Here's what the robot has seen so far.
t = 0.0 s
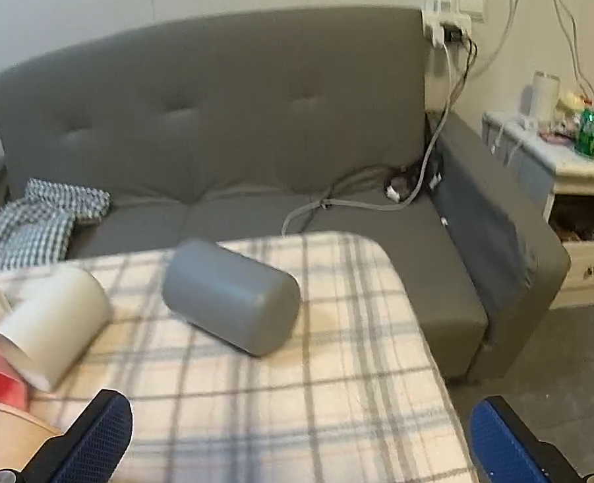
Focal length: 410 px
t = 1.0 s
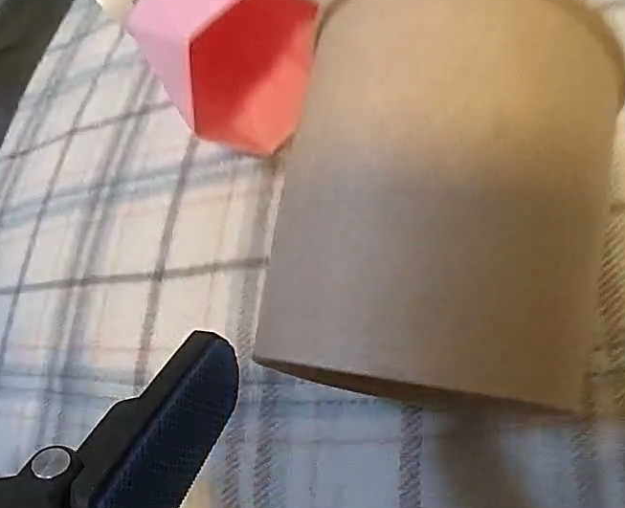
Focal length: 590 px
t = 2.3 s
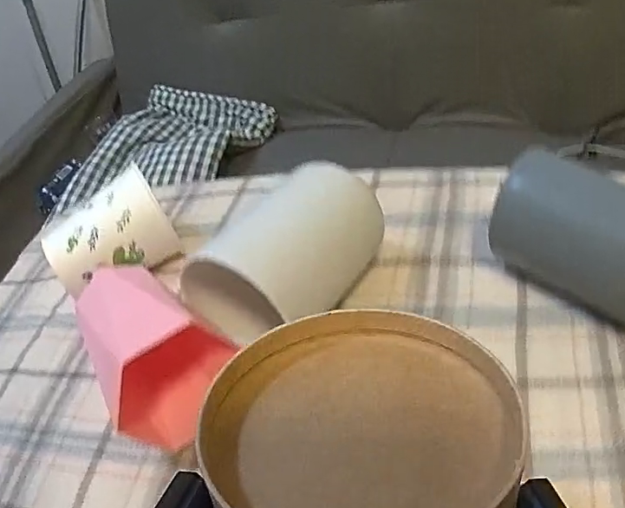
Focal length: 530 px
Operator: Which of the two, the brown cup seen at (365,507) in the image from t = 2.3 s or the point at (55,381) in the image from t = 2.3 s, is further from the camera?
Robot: The point at (55,381) in the image from t = 2.3 s sits farther back.
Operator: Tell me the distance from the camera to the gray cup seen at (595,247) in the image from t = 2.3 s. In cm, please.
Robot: Looks like 23.4 cm.
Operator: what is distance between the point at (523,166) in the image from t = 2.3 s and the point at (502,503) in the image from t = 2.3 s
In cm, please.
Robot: The distance is about 21.0 cm.
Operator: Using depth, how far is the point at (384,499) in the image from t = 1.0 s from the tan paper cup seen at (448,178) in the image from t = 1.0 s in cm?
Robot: Somewhere around 9.5 cm.
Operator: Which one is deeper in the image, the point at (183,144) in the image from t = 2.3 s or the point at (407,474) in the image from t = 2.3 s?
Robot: the point at (183,144) in the image from t = 2.3 s
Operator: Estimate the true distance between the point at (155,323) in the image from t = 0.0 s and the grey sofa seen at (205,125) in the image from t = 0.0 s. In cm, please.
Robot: Straight line: 67.0 cm.
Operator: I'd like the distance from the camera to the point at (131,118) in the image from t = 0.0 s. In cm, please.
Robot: It's about 90.6 cm away.
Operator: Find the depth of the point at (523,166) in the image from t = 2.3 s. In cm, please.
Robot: It's 26.3 cm away.
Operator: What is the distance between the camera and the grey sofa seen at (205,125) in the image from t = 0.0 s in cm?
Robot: Looks like 91.8 cm.
